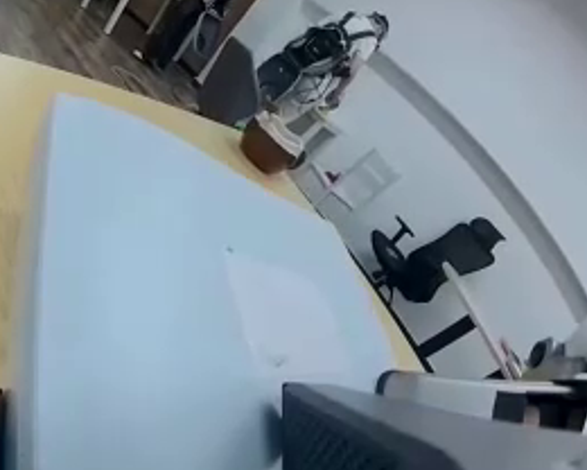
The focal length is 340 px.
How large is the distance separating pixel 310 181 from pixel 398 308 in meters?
1.426

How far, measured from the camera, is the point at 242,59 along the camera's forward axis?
149.8 centimetres

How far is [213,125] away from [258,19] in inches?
142.40

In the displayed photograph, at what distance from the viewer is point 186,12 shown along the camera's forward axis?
9.668ft

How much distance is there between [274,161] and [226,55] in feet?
4.285

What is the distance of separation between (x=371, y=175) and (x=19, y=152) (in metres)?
2.763

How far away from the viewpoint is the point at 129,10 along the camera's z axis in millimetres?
4323

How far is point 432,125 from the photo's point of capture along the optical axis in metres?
3.104

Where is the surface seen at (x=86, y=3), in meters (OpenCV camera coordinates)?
(-2.232, -2.892, 3.086)

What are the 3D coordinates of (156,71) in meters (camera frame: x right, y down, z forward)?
(-1.311, -1.745, 3.147)

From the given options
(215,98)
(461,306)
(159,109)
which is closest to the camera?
(159,109)

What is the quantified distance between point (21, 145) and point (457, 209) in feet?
11.089

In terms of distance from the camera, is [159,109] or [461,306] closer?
[159,109]

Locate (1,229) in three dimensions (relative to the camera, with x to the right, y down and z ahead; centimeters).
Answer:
(-15.1, -0.2, 13.4)

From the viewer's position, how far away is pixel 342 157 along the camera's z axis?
11.144 ft

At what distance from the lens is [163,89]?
2907 millimetres

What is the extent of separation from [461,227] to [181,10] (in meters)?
3.270

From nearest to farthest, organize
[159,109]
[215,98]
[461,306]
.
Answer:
1. [159,109]
2. [215,98]
3. [461,306]

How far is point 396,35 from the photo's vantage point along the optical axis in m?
3.026

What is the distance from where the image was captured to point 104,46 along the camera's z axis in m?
2.591

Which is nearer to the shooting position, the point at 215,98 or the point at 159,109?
the point at 159,109

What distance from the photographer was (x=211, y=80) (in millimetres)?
1664
